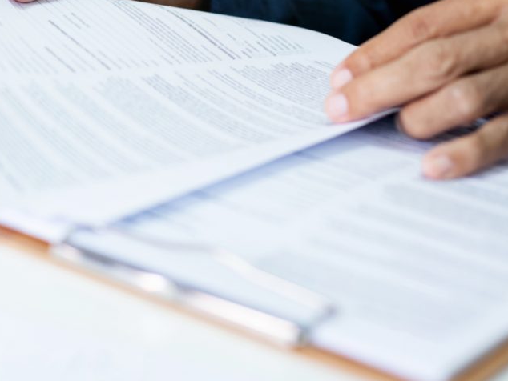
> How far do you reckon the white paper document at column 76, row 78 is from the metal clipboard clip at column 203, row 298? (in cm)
16.1 cm.
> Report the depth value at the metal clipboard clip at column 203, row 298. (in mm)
560 mm.
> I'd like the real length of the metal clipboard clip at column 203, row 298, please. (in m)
0.113 m.
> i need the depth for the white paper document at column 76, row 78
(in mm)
685 mm.
